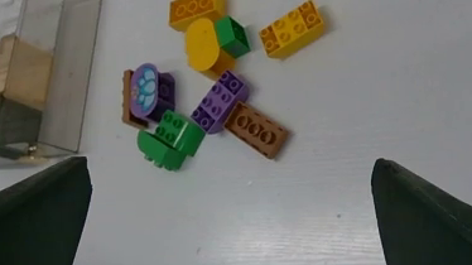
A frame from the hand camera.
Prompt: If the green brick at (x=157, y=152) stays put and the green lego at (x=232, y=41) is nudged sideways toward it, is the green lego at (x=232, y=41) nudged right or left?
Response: left

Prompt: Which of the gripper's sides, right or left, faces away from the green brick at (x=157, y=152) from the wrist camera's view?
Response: right

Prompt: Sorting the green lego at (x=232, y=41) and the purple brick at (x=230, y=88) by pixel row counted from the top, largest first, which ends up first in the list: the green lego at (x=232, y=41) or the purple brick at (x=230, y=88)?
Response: the purple brick

